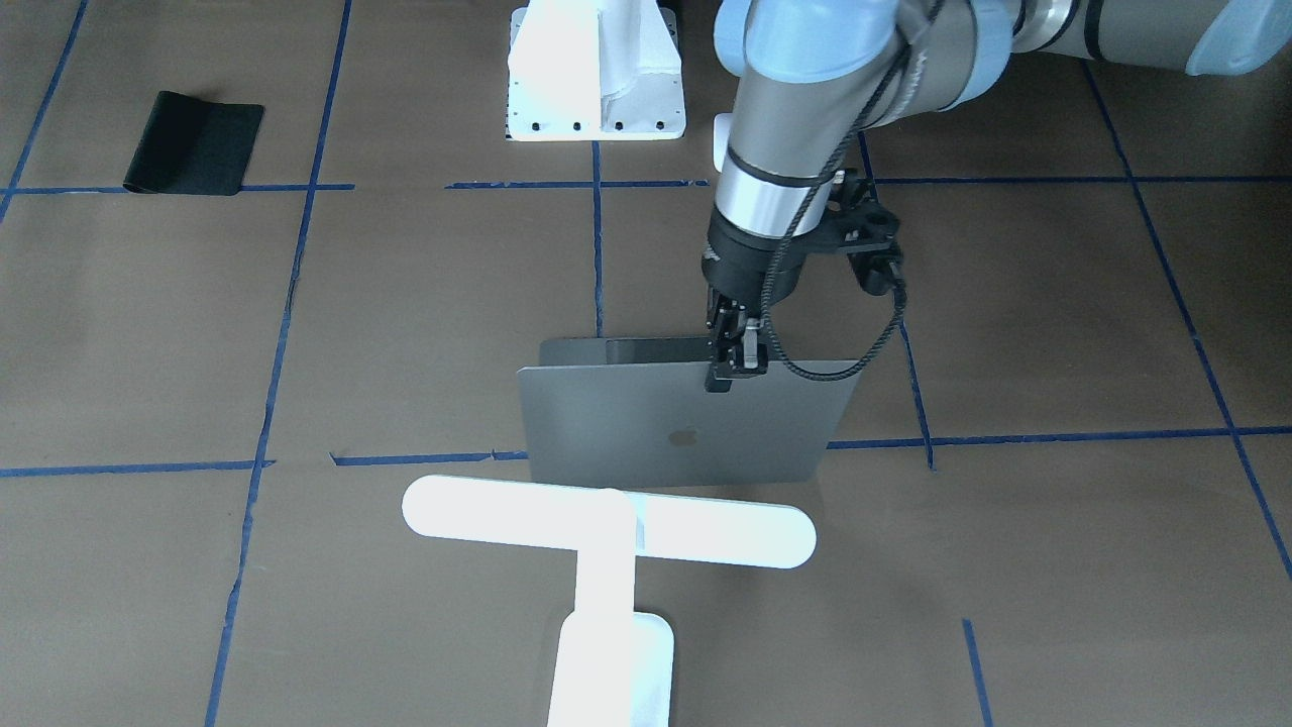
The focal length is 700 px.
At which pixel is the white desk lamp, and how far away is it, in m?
(614, 668), 0.416 m
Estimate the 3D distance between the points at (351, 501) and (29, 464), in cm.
37.1
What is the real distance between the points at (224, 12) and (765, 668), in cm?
124.6
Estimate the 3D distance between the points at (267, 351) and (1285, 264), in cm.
140.3
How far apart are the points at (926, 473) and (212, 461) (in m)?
0.845
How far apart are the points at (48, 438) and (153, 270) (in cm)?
23.9
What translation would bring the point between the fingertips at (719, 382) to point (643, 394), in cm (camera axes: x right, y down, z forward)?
-6.8, 1.1, -0.3
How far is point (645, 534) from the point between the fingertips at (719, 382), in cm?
19.9
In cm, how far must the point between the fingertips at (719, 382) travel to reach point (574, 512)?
21.1
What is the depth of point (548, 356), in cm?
88.0
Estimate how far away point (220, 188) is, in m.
0.970
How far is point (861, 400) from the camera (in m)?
0.880
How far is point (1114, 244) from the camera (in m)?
0.998
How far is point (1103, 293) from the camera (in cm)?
96.4
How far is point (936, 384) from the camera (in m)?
0.890
